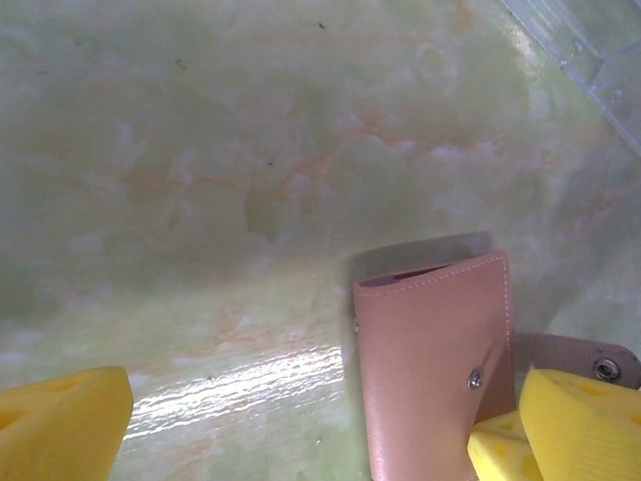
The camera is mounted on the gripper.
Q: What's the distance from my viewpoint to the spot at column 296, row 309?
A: About 15.1 cm from the camera.
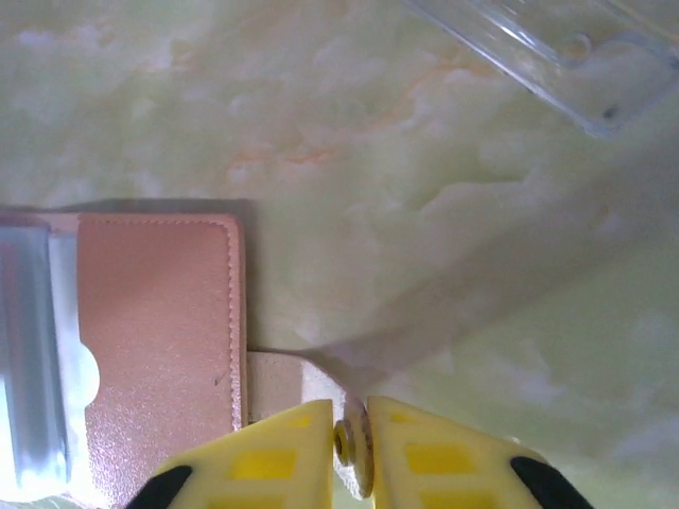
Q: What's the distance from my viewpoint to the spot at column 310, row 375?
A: About 12.2 cm from the camera.
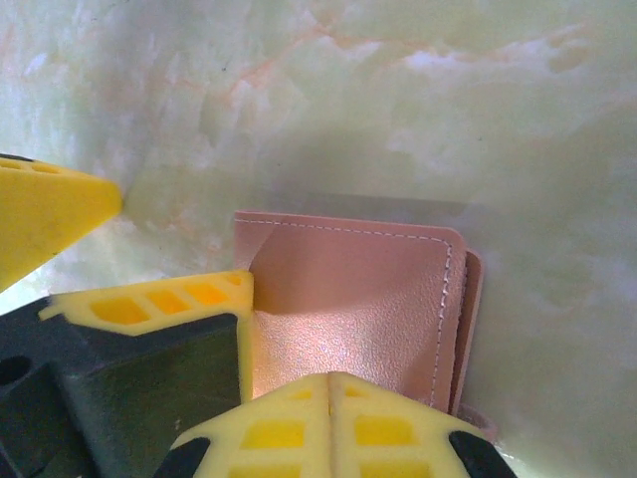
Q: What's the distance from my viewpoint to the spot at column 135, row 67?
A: About 17.0 cm from the camera.
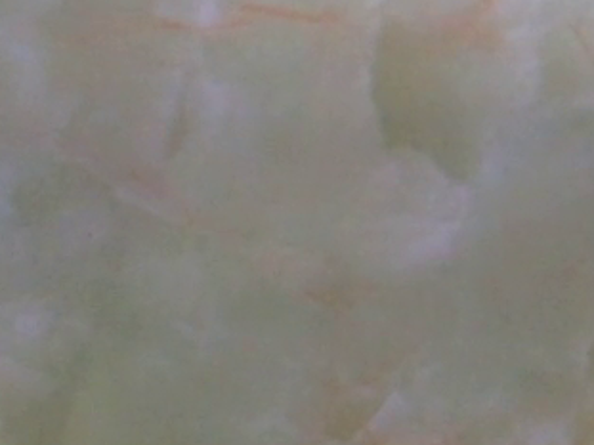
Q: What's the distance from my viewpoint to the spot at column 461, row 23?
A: About 9.0 cm from the camera.
